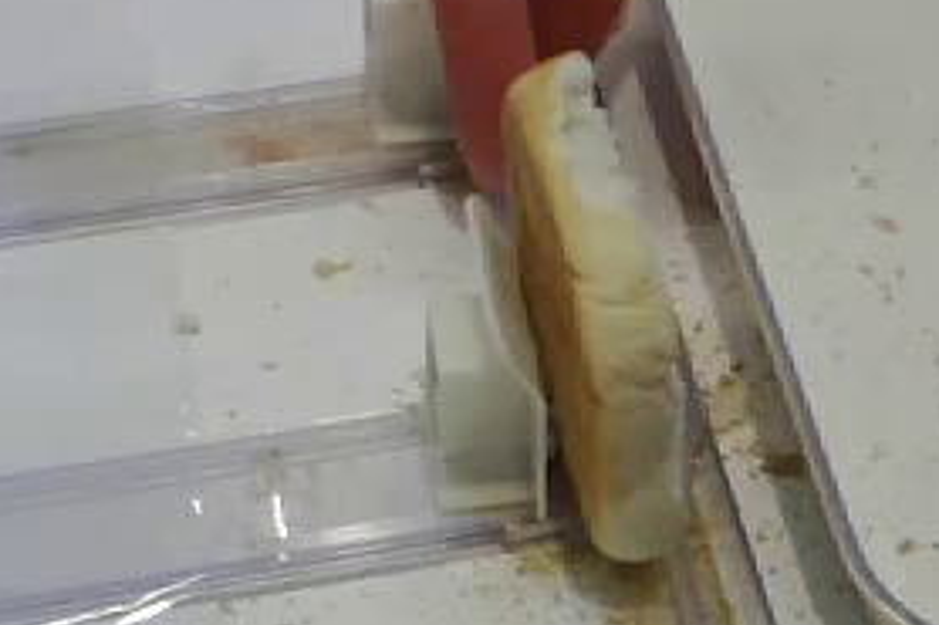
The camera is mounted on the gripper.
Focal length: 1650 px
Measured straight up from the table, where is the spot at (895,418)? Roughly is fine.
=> ~0 in.
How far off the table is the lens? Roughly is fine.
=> ~11 in.
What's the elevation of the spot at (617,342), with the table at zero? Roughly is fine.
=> ~3 in.
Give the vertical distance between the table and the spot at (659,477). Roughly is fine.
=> ~2 in.
